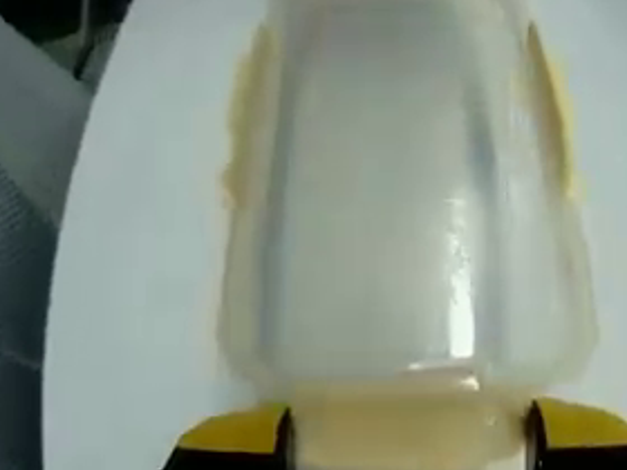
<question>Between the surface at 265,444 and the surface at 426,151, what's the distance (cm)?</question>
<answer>13.5cm</answer>
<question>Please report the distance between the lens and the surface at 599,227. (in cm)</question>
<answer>21.0cm</answer>
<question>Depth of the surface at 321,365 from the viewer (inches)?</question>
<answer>6.9in</answer>
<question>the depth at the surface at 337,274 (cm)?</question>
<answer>18.4cm</answer>
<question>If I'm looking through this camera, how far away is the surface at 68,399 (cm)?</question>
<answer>20.8cm</answer>
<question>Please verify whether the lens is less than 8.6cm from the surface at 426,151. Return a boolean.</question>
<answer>False</answer>
